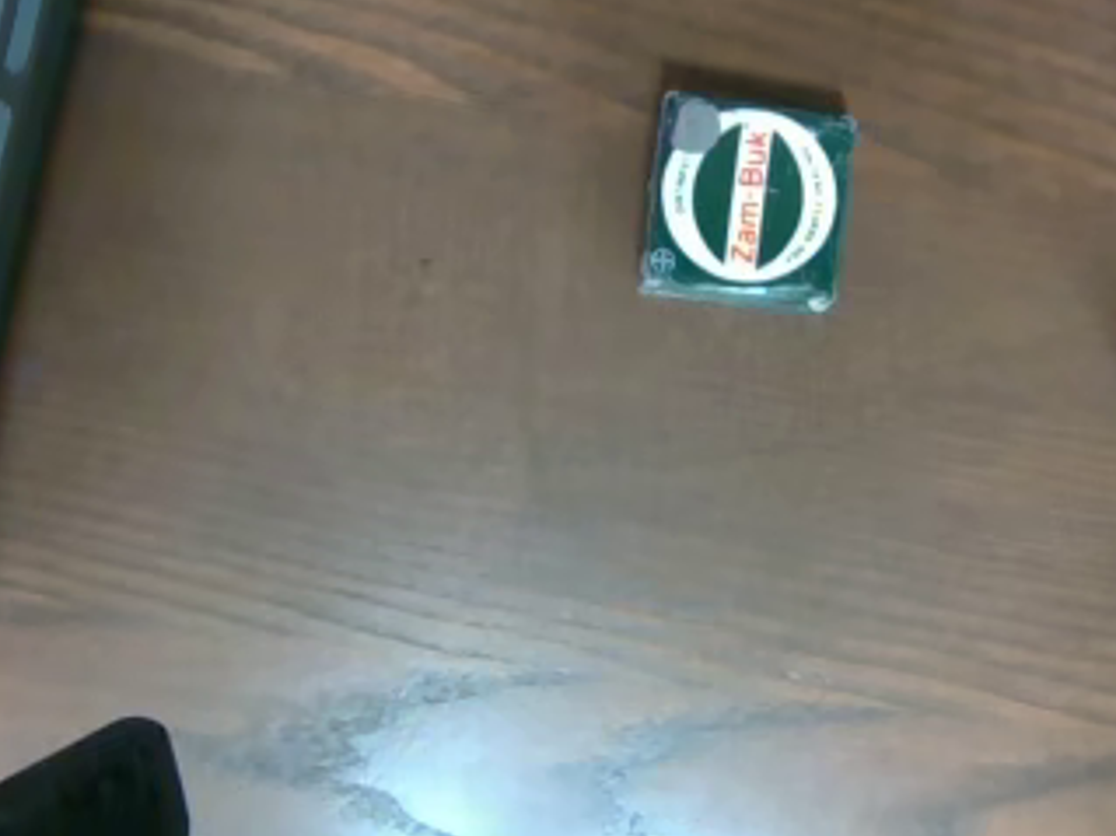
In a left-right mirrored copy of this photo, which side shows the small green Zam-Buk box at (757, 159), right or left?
left
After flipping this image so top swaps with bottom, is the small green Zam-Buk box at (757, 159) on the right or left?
right
